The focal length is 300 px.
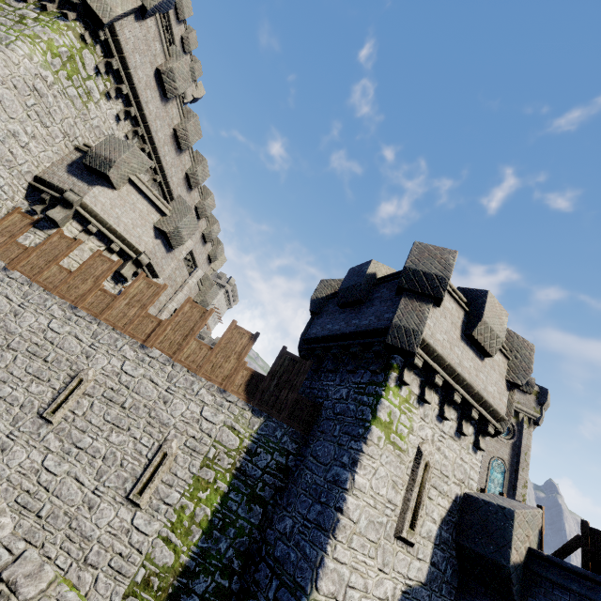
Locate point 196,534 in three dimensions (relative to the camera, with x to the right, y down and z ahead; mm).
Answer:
(-2714, 6128, 7859)

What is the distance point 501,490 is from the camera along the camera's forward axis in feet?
88.2

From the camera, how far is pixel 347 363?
10.1 metres

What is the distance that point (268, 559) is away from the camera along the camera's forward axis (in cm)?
736

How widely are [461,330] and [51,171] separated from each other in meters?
17.0

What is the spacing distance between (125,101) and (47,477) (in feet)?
51.3

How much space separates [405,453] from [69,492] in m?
9.00

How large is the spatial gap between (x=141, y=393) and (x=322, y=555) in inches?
261

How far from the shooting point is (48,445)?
8430 mm

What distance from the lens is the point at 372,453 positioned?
741 centimetres

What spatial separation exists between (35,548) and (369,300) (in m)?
11.4

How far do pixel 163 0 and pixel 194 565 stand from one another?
805 inches

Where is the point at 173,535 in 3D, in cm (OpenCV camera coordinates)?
(-330, 611, 780)

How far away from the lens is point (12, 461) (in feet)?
26.8

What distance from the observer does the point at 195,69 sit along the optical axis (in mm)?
31703

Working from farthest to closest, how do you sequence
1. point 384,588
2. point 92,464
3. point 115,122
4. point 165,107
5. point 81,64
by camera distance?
point 165,107 > point 115,122 > point 81,64 > point 92,464 > point 384,588

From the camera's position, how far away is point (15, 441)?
27.5ft

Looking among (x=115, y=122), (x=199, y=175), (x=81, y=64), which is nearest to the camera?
(x=81, y=64)

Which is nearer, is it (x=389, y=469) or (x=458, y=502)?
(x=389, y=469)

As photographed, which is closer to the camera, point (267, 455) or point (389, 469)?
point (389, 469)

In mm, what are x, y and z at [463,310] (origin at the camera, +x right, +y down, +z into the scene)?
(5358, 324, 9883)

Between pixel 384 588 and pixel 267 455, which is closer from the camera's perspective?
pixel 384 588

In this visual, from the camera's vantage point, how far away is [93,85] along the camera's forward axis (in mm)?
12750
